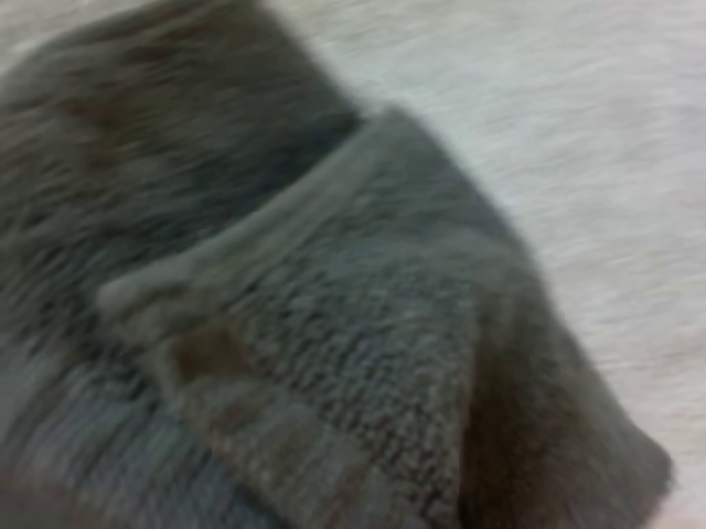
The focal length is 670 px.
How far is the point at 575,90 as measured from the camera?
18.5 cm

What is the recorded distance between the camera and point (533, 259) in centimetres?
19.1

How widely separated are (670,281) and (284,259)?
4.93 inches

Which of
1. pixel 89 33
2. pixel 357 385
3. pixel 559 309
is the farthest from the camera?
pixel 559 309

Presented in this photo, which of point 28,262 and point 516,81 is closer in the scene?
point 28,262

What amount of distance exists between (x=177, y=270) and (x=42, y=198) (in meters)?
0.03

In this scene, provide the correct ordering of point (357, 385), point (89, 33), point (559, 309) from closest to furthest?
point (357, 385), point (89, 33), point (559, 309)

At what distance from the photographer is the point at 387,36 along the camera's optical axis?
181 millimetres

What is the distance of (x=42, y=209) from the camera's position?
0.435ft

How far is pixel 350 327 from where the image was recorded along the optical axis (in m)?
0.12

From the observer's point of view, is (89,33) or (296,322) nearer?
(296,322)

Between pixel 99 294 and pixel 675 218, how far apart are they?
0.15 m

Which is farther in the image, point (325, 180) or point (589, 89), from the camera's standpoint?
point (589, 89)

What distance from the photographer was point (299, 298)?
12.4 cm

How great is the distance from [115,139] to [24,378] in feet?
0.16

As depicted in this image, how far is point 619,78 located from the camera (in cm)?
18.6

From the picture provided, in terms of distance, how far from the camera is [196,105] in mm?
137

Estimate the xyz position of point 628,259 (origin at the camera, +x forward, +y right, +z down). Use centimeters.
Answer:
(19.5, 7.5, -0.5)

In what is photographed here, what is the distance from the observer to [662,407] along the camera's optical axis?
0.20 meters

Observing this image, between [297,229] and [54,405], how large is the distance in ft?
0.18

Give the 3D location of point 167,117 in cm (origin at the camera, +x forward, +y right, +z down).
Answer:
(13.6, -4.0, -3.2)

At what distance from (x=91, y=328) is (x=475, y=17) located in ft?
0.41

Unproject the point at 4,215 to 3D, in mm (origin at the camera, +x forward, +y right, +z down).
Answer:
(132, -71, -12)
